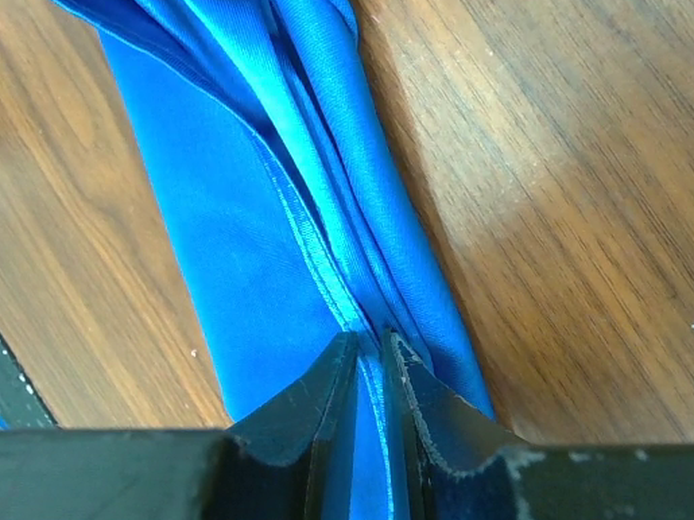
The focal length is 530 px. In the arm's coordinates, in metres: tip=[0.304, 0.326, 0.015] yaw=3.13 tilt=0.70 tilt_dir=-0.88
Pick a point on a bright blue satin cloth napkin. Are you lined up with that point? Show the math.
Bright blue satin cloth napkin: at (231, 42)
Going straight down, the gripper lands at: (369, 342)
Offset right in the image ≈ -0.032 m
Offset up in the image ≈ 0.079 m
Image right, in the arm's axes = (cos(yaw), sin(yaw)) = (cos(3.13), sin(3.13)) = (-1.000, 0.012)
Image up, in the arm's axes = (-sin(yaw), cos(yaw)) = (-0.012, -1.000)
Move = offset right × image right + offset up × image up = -0.032 × (-1.000, 0.012) + 0.079 × (-0.012, -1.000) = (0.031, -0.079) m
Goal = tip + move = (0.304, 0.326) + (0.031, -0.079) = (0.335, 0.247) m
Distance to move = √(0.031² + (-0.079)²) = 0.085 m
Lined up (within 0.02 m)? 0.085 ≥ 0.02, so no
